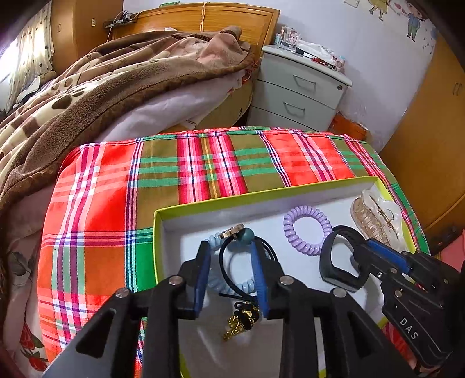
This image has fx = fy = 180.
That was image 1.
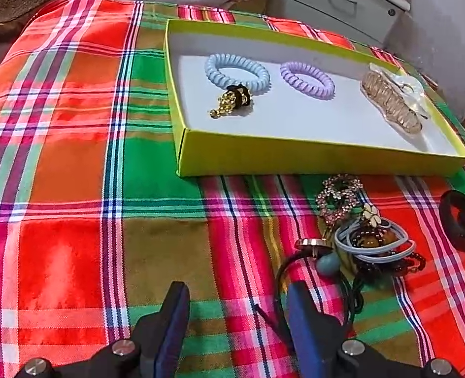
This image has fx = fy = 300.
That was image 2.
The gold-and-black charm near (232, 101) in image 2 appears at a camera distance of 20.8 centimeters.
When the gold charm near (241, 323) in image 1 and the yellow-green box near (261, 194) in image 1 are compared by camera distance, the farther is the yellow-green box.
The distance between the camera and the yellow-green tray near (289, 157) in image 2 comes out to 17.4 centimeters.
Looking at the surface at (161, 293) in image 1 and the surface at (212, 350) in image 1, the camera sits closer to the surface at (161, 293) in image 1.
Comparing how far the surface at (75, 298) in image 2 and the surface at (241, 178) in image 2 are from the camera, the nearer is the surface at (75, 298) in image 2.
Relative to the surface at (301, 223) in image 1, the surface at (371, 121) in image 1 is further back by 70.7 centimeters.
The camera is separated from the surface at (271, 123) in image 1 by 80.2 centimeters.
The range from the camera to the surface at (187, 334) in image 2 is 11.9 centimeters.
